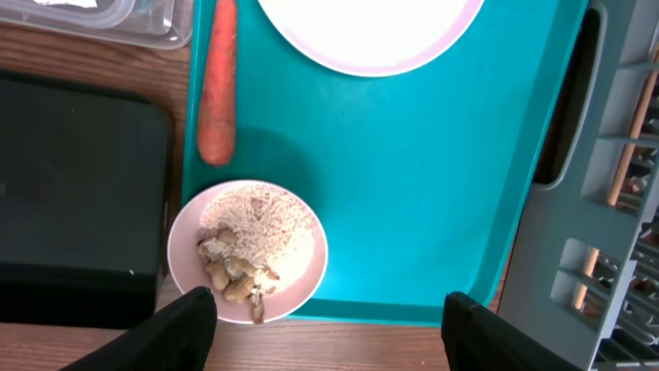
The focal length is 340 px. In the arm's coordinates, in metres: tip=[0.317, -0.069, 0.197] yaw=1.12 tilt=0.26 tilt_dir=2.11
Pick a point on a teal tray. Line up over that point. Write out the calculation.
Teal tray: pixel (404, 150)
Going straight down, the gripper lands at: (295, 171)
Gap right in the image ~ 0.095 m
Gap up in the image ~ 0.016 m
Image right, in the arm's axes = (cos(yaw), sin(yaw)) = (cos(1.12), sin(1.12)) = (0.436, 0.900)
Image up, in the arm's axes = (-sin(yaw), cos(yaw)) = (-0.900, 0.436)
Move = gap right * image right + gap up * image up = 0.095 * (0.436, 0.900) + 0.016 * (-0.900, 0.436) = (0.027, 0.092) m
New position = tip + move = (0.317, -0.069) + (0.027, 0.092) = (0.344, 0.023) m
Distance to move = sqrt(0.027**2 + 0.092**2) = 0.096 m
Lined up before the move (within 0.02 m)? 0.096 >= 0.02, so no
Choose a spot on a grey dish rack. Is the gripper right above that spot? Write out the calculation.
Grey dish rack: pixel (580, 231)
Going straight down, the gripper lands at: (295, 171)
Gap right in the image ~ 0.227 m
Gap up in the image ~ -0.042 m
Image right, in the arm's axes = (cos(yaw), sin(yaw)) = (cos(1.12), sin(1.12)) = (0.436, 0.900)
Image up, in the arm's axes = (-sin(yaw), cos(yaw)) = (-0.900, 0.436)
Move = gap right * image right + gap up * image up = 0.227 * (0.436, 0.900) + (-0.042) * (-0.900, 0.436) = (0.137, 0.186) m
New position = tip + move = (0.317, -0.069) + (0.137, 0.186) = (0.454, 0.117) m
Distance to move = sqrt(0.137**2 + 0.186**2) = 0.231 m
Lined up (within 0.02 m)? 0.231 >= 0.02, so no
